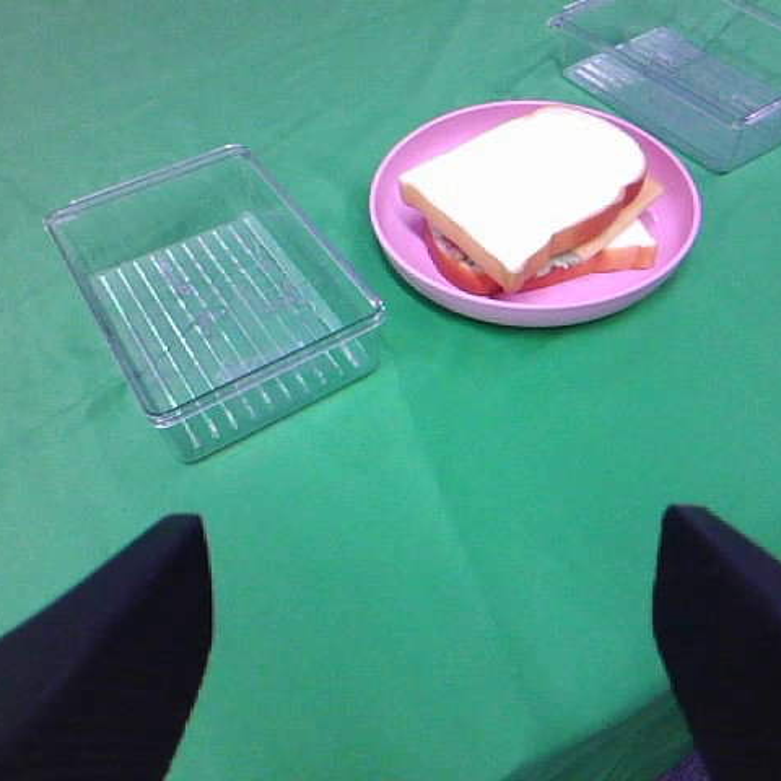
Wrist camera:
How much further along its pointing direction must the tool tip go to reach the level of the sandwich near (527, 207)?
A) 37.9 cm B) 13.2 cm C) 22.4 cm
A
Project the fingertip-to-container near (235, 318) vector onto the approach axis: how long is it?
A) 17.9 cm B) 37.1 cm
B
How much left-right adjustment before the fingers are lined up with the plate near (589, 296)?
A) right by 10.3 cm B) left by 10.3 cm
A
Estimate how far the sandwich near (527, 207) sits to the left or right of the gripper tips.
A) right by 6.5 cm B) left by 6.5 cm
A
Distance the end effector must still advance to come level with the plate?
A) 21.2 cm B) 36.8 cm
B
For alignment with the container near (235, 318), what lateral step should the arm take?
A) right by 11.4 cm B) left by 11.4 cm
B
